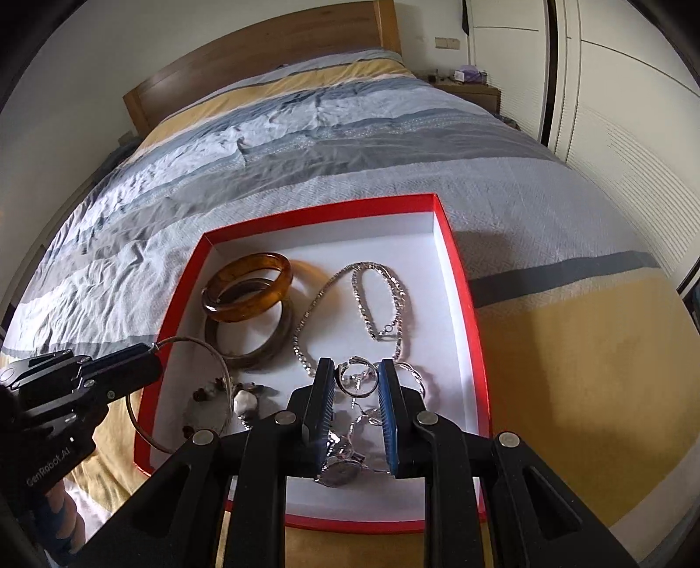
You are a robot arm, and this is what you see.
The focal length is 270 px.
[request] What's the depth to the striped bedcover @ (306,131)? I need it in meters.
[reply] 0.444
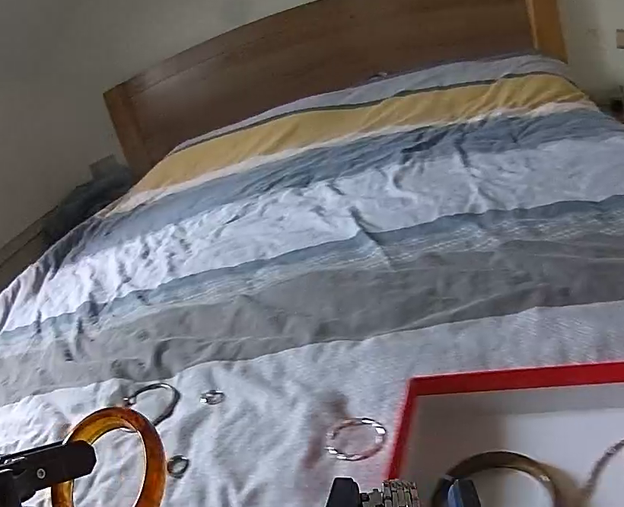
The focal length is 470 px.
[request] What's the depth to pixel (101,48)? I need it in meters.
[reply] 1.869
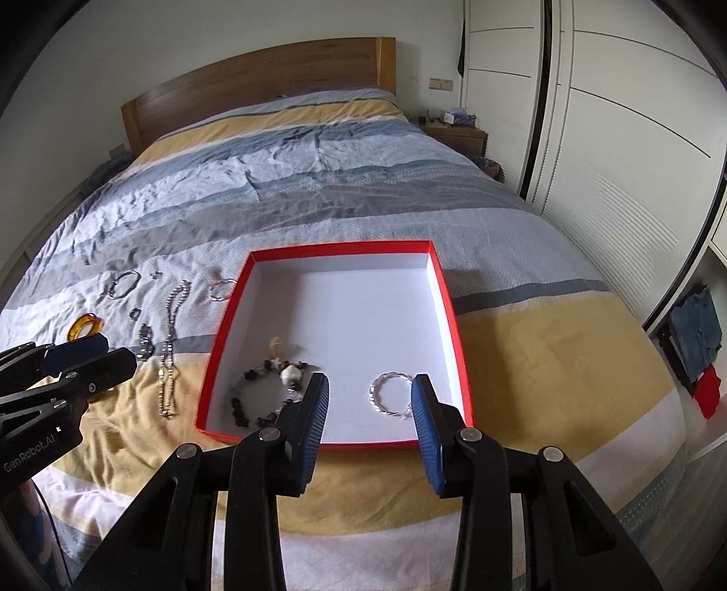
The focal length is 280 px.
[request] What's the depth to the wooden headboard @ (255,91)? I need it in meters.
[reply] 1.197
